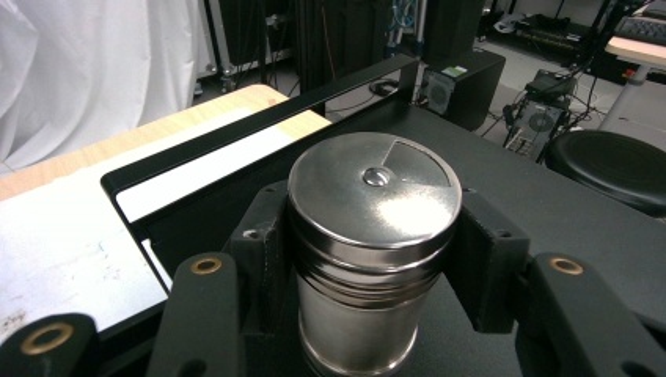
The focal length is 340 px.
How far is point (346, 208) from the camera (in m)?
0.068
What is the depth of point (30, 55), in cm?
125.0
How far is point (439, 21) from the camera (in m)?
2.052
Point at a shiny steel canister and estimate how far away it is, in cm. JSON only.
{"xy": [376, 197], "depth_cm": 7.1}
